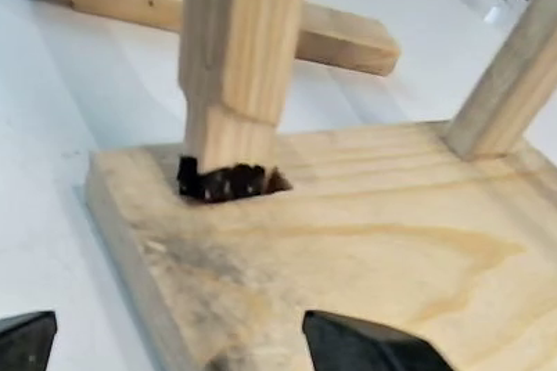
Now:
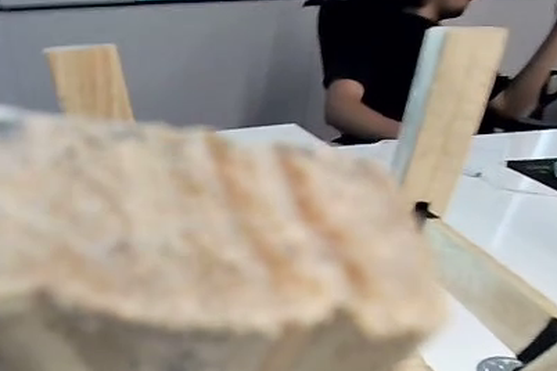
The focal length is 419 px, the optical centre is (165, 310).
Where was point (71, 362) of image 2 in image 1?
moved
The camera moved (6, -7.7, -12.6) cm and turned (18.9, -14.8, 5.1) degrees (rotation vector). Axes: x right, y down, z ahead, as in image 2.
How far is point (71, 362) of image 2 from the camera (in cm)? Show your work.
Match in image 1: it moved, so can't triangulate
Depth ~ 5.1 cm
